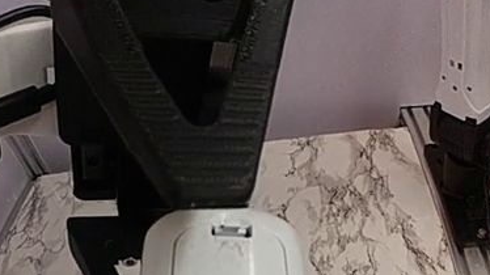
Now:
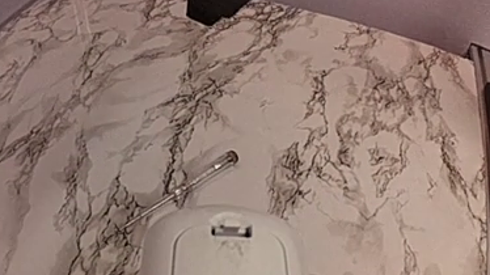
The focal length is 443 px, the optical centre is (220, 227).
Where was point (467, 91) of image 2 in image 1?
[410, 163]
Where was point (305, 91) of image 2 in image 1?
hidden
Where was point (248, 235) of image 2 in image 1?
moved
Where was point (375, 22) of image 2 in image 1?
[311, 130]
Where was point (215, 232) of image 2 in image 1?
moved
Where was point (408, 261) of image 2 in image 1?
out of view
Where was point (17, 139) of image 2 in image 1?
out of view
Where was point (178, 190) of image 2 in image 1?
out of view
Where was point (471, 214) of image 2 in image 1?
out of view
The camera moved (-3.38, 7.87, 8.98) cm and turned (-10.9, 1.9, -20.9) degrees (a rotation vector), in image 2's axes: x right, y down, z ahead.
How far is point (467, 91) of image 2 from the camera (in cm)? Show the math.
Match in image 1: (410, 163)
Lens distortion: too large to triangulate
Depth by eye ≈ 51.6 cm
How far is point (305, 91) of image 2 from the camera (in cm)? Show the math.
Match in image 1: hidden, so can't triangulate
Depth by eye ≈ 49.3 cm
